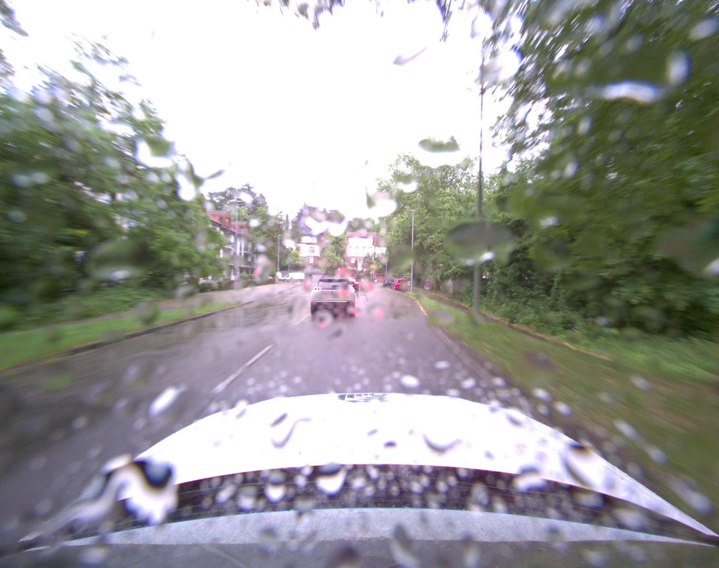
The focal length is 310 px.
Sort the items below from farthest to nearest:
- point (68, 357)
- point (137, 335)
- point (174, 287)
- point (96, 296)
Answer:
1. point (174, 287)
2. point (96, 296)
3. point (137, 335)
4. point (68, 357)

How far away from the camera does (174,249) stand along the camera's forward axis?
16.9 meters

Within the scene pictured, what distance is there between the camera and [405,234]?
35662 mm

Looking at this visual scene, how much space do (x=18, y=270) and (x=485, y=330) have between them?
16.4m

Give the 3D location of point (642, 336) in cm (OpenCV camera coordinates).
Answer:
(1197, 220, 1327)

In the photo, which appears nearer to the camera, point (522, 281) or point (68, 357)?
point (68, 357)

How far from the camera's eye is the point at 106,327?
7527 millimetres

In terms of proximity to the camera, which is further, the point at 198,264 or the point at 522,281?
the point at 522,281

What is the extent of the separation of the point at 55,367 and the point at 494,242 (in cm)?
2312

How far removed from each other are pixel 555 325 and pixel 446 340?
458 inches

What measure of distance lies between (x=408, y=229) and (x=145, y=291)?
2504 centimetres

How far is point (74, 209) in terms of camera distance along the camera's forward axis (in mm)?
14196

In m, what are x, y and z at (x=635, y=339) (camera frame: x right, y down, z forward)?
(11.61, 2.28, 13.17)

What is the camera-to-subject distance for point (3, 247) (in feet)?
31.3

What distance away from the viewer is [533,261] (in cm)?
2046

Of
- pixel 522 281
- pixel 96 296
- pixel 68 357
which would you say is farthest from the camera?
pixel 522 281

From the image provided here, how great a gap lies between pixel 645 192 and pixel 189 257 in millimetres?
21045

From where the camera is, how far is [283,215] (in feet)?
208

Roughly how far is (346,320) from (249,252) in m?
53.8

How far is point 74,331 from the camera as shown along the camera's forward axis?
6.86 meters

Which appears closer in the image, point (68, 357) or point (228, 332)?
point (68, 357)

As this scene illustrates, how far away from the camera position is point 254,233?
70.5 m

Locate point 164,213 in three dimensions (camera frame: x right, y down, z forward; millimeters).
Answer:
(-10921, -3909, 17222)
